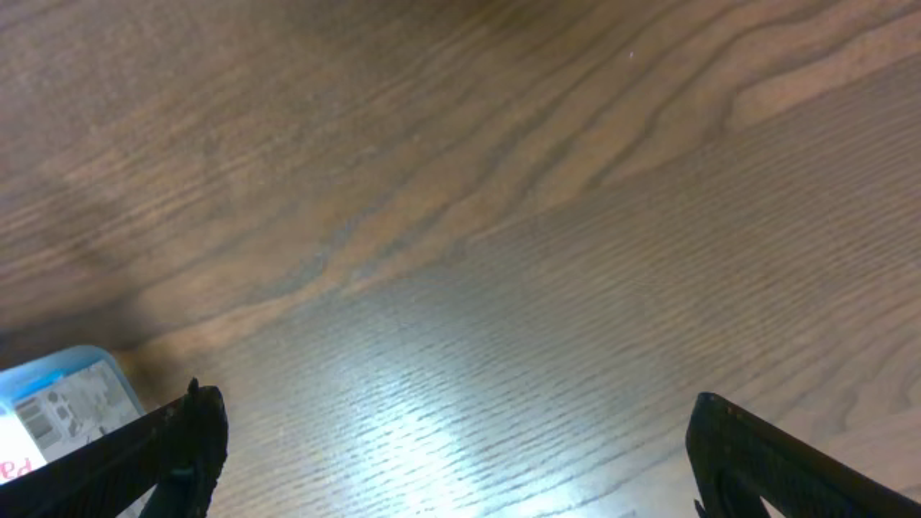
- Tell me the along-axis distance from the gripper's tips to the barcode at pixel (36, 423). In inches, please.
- 3.3 in.
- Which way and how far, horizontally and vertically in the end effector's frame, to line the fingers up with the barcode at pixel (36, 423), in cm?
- 18.8 cm left, then 8.2 cm down.
